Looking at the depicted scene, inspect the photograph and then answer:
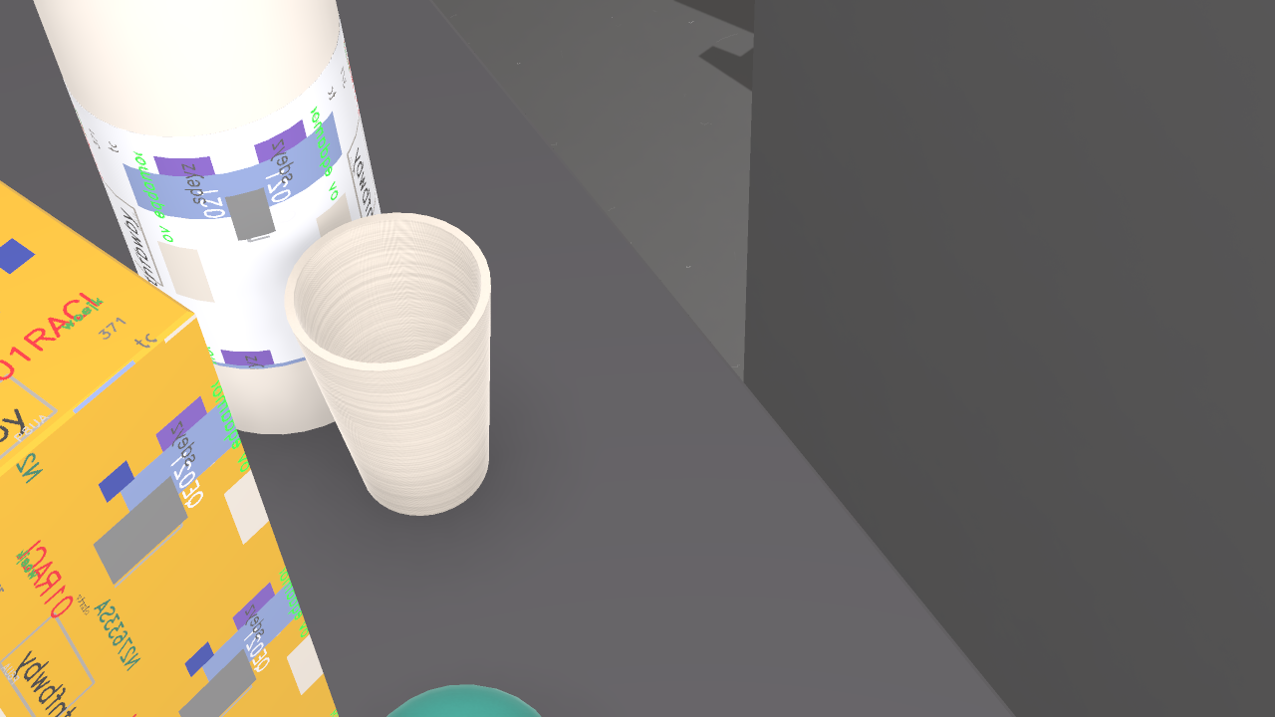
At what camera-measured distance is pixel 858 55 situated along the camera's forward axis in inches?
46.54

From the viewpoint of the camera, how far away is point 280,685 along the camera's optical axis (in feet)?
1.291

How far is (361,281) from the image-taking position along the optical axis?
60.5cm

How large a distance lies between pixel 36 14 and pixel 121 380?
0.567m

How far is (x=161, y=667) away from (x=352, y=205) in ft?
0.896

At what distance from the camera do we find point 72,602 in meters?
0.317

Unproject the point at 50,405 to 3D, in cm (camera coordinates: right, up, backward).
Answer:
(-9.7, -0.8, -29.2)

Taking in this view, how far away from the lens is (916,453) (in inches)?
54.11

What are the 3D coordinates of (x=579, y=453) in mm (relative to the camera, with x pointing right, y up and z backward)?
(-21, -35, -649)

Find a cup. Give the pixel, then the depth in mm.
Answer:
(392,317), 622 mm

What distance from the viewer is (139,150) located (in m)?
0.544

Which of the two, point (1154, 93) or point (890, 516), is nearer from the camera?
point (1154, 93)

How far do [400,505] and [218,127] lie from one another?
160 mm

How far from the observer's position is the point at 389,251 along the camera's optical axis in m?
0.600

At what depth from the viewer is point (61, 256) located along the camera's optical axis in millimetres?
312

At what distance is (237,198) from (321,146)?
0.031 m

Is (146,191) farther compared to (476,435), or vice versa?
(476,435)
